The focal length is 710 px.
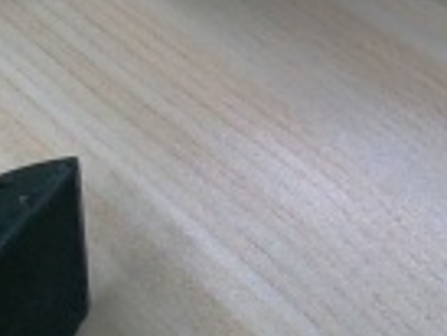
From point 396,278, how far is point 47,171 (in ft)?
0.17

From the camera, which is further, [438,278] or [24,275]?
[438,278]

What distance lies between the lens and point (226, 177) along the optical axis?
0.373 feet

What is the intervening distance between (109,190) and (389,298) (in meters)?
0.05

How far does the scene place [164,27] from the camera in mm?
128

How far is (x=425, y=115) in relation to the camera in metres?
0.11

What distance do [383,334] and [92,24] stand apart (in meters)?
0.07

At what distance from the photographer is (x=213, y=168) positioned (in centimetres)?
11.5

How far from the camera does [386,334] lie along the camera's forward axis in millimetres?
100

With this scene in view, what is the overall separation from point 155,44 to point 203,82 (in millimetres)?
12

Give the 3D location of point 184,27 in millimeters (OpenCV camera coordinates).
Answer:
(-7, -25, 127)

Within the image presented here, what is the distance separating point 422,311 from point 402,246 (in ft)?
0.03

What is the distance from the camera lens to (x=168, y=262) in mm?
109

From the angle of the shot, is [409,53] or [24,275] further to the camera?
[409,53]

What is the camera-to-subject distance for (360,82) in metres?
0.12

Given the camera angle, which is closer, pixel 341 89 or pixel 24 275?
pixel 24 275

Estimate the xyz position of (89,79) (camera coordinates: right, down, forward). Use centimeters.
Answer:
(-2.2, -1.5, 12.5)

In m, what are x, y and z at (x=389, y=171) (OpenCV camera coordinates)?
(0.027, 0.000, 0.111)

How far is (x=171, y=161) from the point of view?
11.6 cm

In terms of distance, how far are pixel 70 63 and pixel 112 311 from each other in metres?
0.04

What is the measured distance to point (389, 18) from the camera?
4.87 inches
